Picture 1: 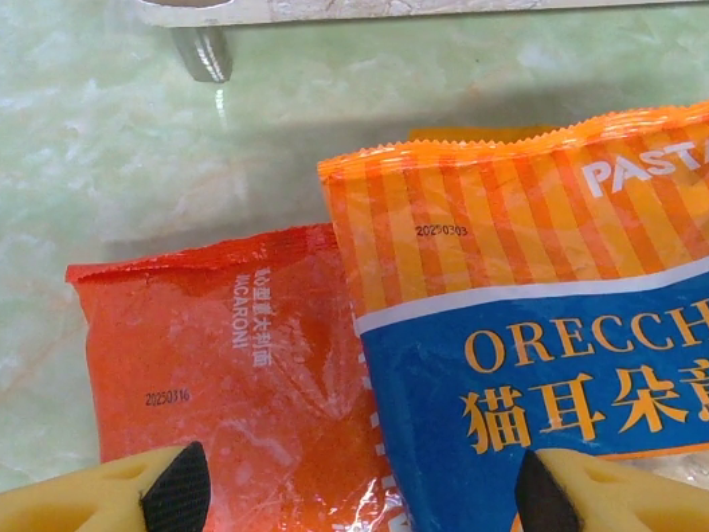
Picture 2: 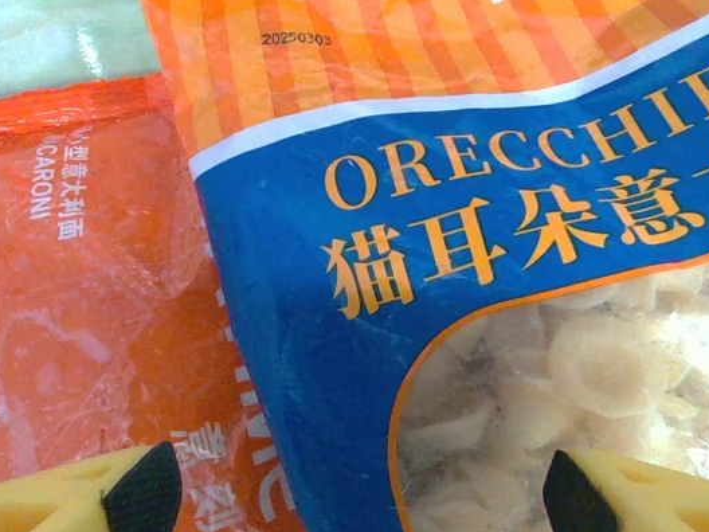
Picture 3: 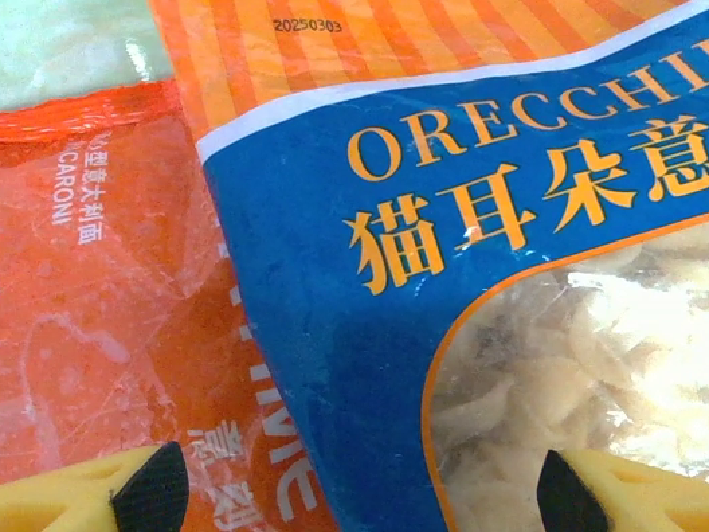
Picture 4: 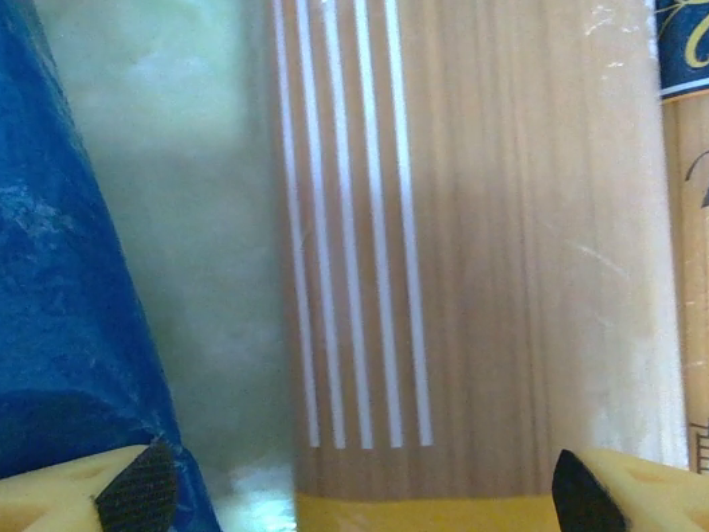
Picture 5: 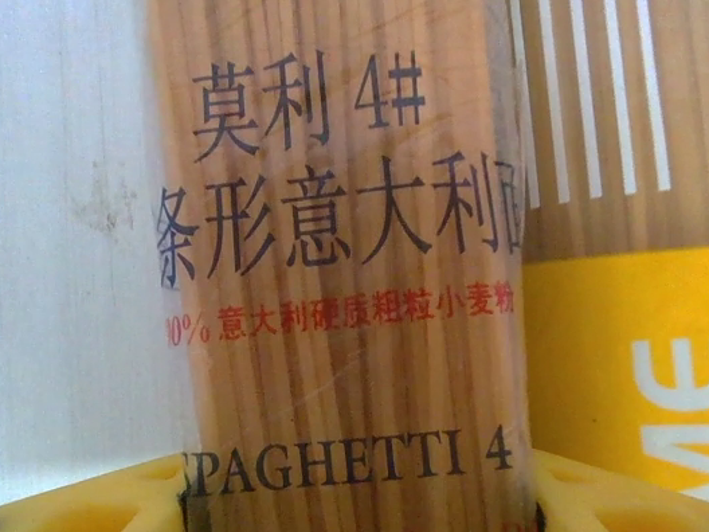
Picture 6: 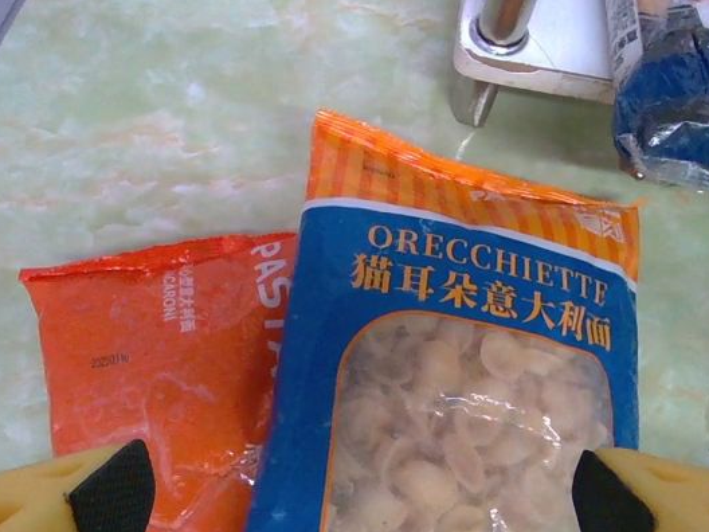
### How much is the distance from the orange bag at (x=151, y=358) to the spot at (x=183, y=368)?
0.6 inches

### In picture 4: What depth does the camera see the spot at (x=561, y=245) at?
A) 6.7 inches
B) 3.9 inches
B)

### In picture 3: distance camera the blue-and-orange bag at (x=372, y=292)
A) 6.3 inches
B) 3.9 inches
B)

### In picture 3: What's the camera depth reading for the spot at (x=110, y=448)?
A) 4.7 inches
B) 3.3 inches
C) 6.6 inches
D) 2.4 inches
A)

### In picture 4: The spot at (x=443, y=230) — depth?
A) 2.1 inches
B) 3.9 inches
B)

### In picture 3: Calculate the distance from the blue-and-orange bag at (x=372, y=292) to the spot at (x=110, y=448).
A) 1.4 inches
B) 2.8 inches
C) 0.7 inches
B)

